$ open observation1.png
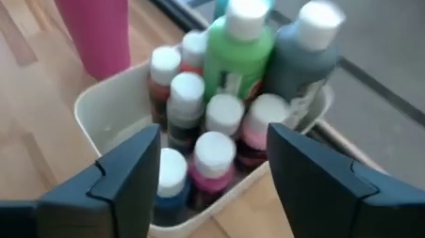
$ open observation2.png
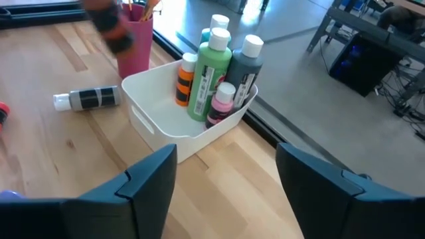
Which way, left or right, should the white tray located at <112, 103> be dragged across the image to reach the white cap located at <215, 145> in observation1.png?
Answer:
right
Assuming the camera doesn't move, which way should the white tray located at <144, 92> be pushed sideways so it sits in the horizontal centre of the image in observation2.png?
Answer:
right
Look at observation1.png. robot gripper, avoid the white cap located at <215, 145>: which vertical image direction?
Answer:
up
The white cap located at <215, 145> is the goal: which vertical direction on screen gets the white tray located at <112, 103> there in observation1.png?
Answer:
down
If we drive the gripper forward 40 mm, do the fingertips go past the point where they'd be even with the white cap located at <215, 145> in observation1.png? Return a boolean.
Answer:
false
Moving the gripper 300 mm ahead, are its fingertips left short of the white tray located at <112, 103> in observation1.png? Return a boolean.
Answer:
false
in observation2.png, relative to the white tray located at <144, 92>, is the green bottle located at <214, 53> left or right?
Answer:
right
